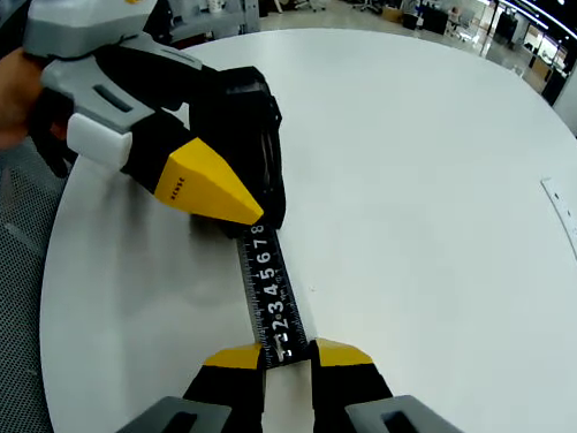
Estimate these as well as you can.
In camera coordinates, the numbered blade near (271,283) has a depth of 124 millimeters.
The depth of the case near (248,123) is 110 millimeters.
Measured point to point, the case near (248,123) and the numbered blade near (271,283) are 82 millimeters apart.
